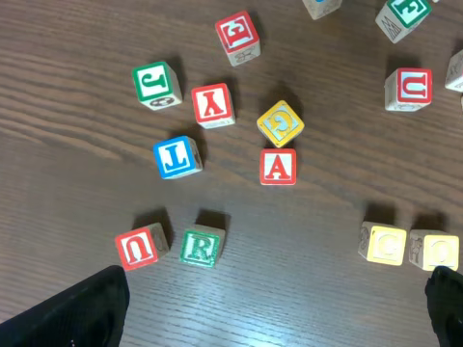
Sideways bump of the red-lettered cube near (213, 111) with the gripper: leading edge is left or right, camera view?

left

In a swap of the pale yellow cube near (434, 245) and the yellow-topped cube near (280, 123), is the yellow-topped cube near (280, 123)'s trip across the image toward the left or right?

right

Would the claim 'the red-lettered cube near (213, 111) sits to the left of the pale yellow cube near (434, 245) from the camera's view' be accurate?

yes

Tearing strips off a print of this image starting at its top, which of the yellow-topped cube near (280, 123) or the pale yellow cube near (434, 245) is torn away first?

the yellow-topped cube

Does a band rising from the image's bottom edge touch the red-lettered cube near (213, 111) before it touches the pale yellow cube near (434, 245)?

no

